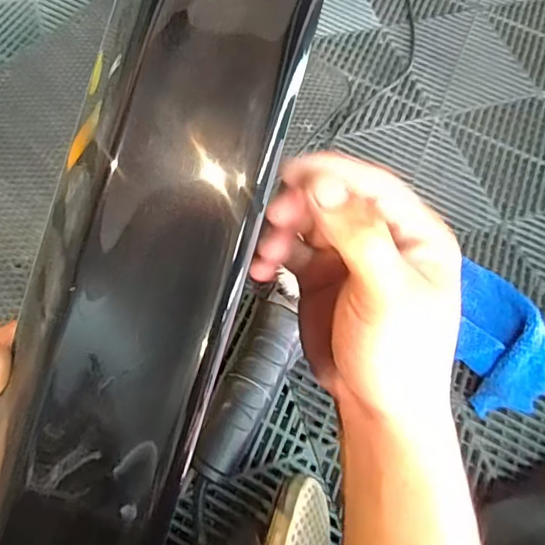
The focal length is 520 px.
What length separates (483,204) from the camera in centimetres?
84.6

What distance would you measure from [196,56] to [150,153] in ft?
0.146

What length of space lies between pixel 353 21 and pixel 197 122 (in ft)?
2.692

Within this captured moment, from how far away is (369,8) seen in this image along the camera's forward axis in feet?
3.011

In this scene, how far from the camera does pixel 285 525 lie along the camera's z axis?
1.782ft

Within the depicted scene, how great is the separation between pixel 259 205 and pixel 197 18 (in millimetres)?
84

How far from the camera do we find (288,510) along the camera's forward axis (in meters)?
0.549

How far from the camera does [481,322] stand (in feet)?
2.443

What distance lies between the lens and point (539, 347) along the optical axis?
0.732 metres

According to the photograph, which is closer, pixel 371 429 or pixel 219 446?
pixel 371 429

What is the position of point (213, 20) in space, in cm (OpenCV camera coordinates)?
(-2.5, -10.5, 19.8)

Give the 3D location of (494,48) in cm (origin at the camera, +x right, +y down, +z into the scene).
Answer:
(38.1, -40.7, 95.1)

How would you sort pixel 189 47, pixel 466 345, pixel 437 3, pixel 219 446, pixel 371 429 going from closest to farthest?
pixel 189 47 < pixel 371 429 < pixel 219 446 < pixel 466 345 < pixel 437 3

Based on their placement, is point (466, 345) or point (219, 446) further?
point (466, 345)

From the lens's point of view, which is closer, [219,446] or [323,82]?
[219,446]

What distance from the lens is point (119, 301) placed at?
21.2cm

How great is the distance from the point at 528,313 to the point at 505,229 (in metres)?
0.150

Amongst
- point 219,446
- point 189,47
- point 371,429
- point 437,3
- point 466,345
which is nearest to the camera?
point 189,47

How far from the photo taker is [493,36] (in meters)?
0.961

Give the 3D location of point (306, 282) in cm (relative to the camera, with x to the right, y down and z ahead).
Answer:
(1.5, 0.2, 29.2)

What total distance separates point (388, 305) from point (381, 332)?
1.2 centimetres

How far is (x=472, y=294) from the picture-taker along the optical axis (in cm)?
75.6

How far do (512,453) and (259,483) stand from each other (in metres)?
0.311
